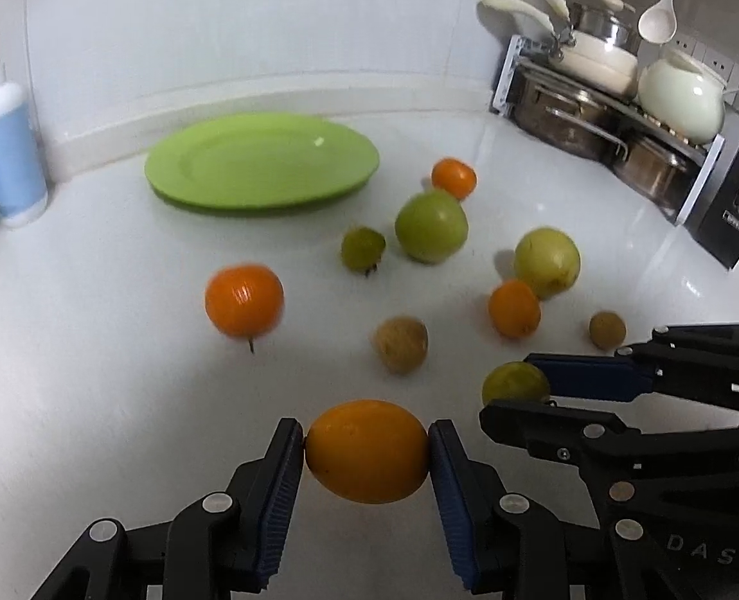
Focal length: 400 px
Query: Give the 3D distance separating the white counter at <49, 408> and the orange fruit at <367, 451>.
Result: 0.175 m
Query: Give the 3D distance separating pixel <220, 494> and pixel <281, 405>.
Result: 0.106 m
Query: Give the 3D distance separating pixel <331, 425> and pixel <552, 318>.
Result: 0.207 m
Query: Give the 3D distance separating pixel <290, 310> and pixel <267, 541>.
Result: 0.167 m
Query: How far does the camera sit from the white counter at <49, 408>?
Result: 0.150 m
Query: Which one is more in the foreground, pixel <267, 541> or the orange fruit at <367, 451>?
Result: Pixel <267, 541>
